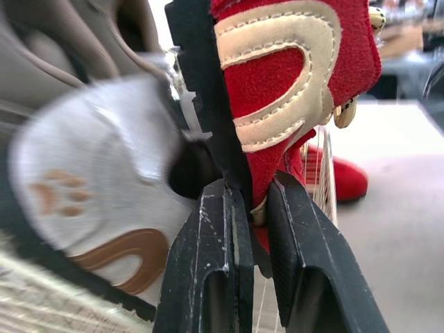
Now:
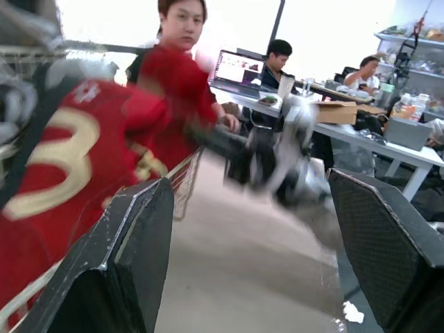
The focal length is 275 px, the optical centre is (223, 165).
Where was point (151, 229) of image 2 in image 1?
on the gripper
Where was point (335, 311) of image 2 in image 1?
out of view
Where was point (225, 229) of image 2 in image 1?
[370, 207]
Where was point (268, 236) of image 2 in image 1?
[420, 203]
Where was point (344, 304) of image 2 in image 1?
out of view
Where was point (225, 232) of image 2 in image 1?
[373, 210]
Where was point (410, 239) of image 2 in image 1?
on the gripper
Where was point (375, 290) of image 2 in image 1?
on the gripper
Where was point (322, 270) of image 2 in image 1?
out of view
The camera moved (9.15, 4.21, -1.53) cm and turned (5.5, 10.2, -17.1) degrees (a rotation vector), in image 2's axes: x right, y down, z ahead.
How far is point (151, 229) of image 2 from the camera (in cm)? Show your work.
In image 1: it moves with the camera, so can't triangulate
Estimated depth ≈ 7.2 cm
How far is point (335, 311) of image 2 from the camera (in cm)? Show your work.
In image 1: out of view, so can't triangulate
Estimated depth ≈ 28.6 cm
